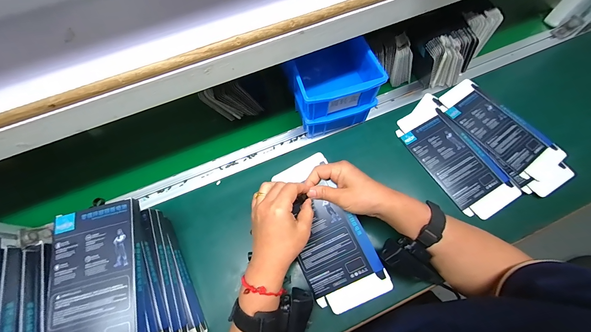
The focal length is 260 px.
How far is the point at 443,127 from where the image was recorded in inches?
19.48

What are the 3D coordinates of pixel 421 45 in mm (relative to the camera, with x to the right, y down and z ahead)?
(231, -221, 468)

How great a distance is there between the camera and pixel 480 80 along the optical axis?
2.447ft

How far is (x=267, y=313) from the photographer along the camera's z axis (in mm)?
312

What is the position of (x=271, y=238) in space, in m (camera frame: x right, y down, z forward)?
(-0.029, 0.090, 0.315)

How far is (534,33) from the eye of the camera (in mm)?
618

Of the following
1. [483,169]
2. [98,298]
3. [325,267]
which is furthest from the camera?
[483,169]

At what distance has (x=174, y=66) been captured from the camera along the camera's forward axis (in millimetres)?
285

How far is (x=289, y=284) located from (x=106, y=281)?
23.3cm

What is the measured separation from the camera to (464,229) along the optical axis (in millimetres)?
360

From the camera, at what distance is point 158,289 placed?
0.326 meters

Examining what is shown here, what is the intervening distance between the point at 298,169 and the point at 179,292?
0.245 meters

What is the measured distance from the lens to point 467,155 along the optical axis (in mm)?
468

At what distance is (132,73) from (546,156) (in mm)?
690

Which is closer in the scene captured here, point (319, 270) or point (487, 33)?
point (319, 270)

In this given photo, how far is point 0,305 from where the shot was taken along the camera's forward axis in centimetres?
25.3

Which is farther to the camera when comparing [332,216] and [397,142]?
[397,142]

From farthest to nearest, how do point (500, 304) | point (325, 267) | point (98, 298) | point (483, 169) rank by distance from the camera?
point (483, 169), point (325, 267), point (98, 298), point (500, 304)

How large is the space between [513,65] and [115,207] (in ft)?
2.901

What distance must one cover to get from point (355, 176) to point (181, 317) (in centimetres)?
30.2

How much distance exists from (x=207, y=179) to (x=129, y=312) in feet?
0.766

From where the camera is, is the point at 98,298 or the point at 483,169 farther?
the point at 483,169

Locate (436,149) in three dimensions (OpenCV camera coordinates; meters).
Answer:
(0.262, -0.031, 0.475)
